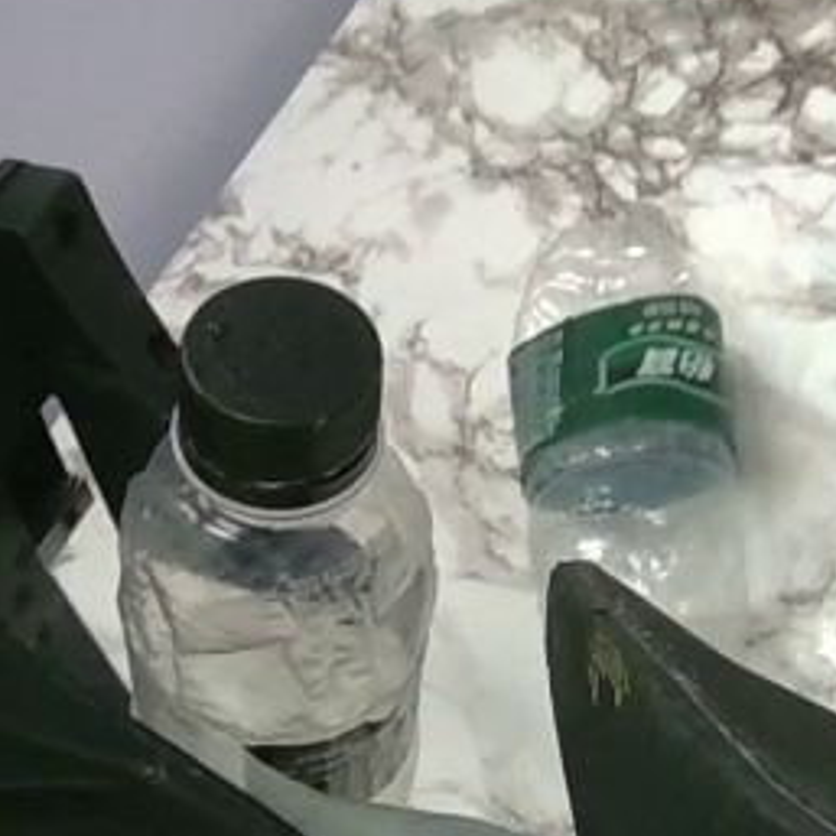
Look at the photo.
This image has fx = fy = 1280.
In this image, would the black cap at column 278, row 352 be right or left of the dark label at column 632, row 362? left
Does the black cap at column 278, row 352 span less than 0.04m in width? yes
For the black cap at column 278, row 352 to reach the dark label, which depth direction relative to the camera is needed: farther or closer? farther
